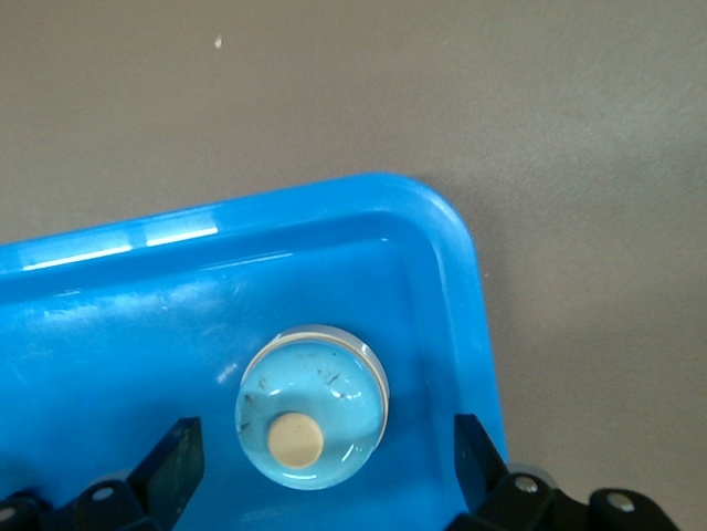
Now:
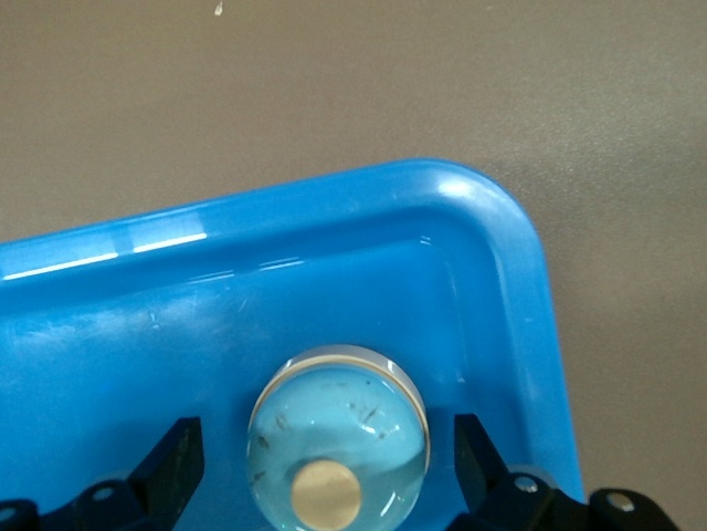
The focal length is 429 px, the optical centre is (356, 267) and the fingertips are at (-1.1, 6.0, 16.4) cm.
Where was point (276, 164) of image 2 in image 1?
[266, 173]
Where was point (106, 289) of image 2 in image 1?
[123, 276]
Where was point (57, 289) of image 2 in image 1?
[82, 275]
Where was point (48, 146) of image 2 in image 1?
[76, 155]
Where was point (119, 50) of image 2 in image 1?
[135, 75]
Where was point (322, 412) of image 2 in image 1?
[296, 376]
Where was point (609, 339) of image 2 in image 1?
[542, 323]
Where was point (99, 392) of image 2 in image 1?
[117, 361]
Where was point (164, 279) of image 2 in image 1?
[171, 268]
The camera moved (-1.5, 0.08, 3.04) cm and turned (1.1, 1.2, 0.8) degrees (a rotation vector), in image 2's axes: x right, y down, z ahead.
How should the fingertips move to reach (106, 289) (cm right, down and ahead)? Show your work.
Match in image 1: (123, 276)
Lens distortion: small
Without the rotation = (123, 276) rotated by (-1.1, -1.2, -0.8) degrees = (111, 288)
Disparity in x = 111 - 106 = 5 px, too small to triangulate
Estimated depth ≈ 15.7 cm
Right of the camera = (x - centre x) · depth / focal length = (106 - 356) · 15.7 / 429 = -9.1 cm
Down from the camera = (y - centre y) · depth / focal length = (289 - 267) · 15.7 / 429 = 0.8 cm
Offset = (right, down, depth) - fingertips = (-9.1, 0.8, 15.7) - (-1.1, 6.0, 16.4) = (-8.0, -5.2, -0.7) cm
Would the fingertips close on that exact spot? no
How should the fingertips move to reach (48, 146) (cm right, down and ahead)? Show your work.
Match in image 1: (76, 155)
Lens distortion: small
Without the rotation = (76, 155) rotated by (-1.1, -1.2, -0.8) degrees = (63, 166)
Disparity in y = 166 - 146 = 20 px
Pixels from centre = 166 - 267 = -101 px
Depth = (focal length · move down - pixels from centre · move ahead) / disparity = (429 · 0.08 - (-101) · 3.04) / 20 = (34.32 - (-307.04)) / 20 = 341.36 / 20 = 17.1 cm
Right of the camera = (x - centre x) · depth / focal length = (48 - 356) · 17.1 / 429 = -12.3 cm
Down from the camera = (y - centre y) · depth / focal length = (146 - 267) · 17.1 / 429 = -4.8 cm
Offset = (right, down, depth) - fingertips = (-12.3, -4.8, 17.1) - (-1.1, 6.0, 16.4) = (-11.2, -10.8, 0.7) cm
Would the fingertips close on that exact spot? no
